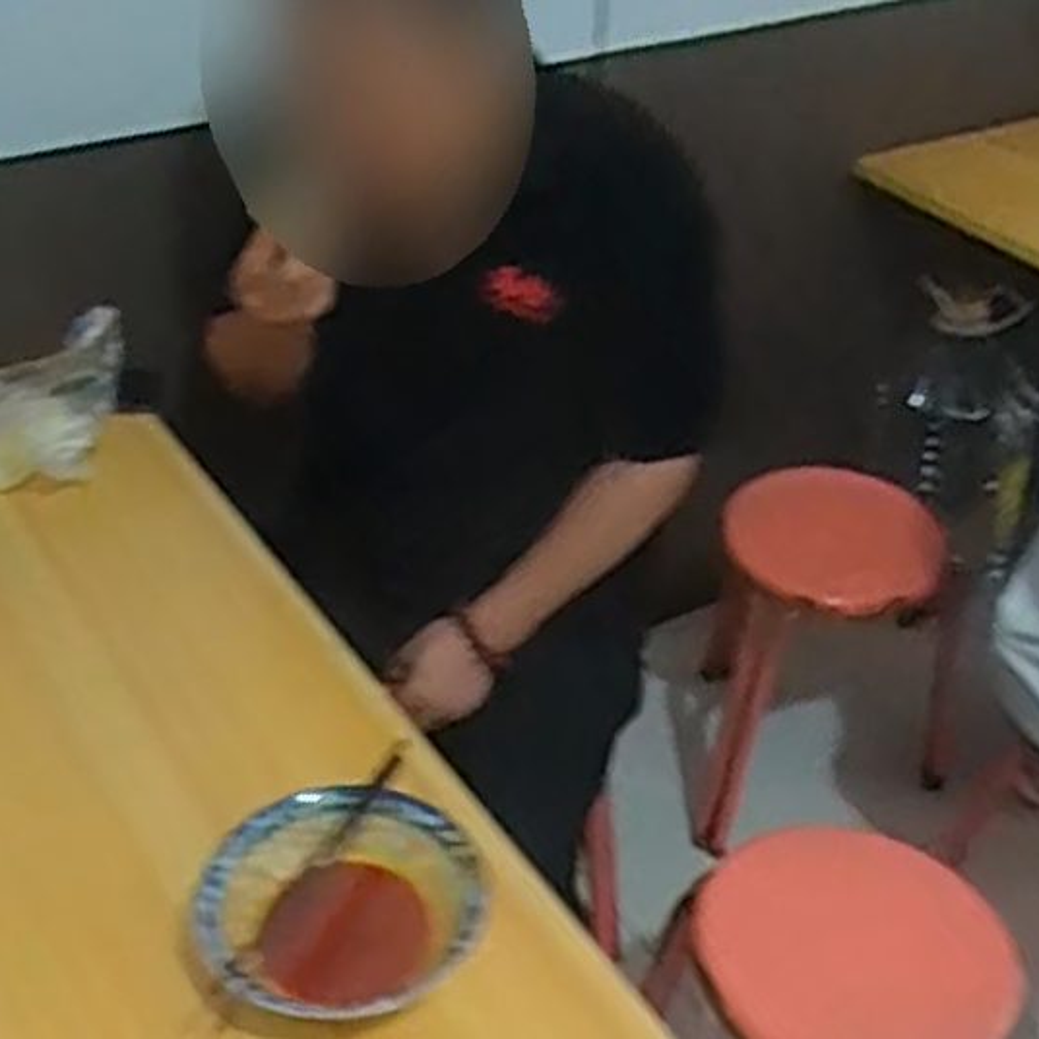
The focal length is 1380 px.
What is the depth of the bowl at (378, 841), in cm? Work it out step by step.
Endpoints: (188, 902), (487, 902)
Actual size ≈ 19.2 cm
Size in pixels = 487 - 188 = 299 px
Distance from the camera = focal length * actual size / size in pixels = 1380 * 19.2 / 299 = 88.6 cm
